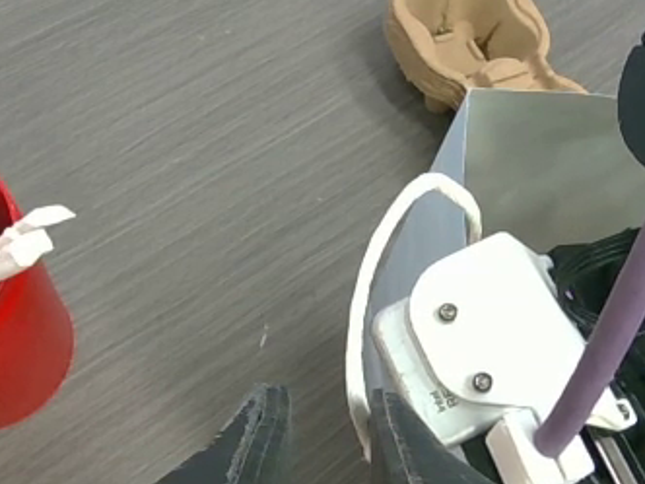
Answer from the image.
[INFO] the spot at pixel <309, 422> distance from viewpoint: 0.475 m
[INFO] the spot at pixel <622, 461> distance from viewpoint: 0.210 m
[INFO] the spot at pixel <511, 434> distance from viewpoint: 0.181 m
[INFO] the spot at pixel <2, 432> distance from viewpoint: 0.447 m
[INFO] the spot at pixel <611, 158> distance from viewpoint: 0.303 m
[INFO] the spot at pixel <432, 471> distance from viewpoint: 0.096 m
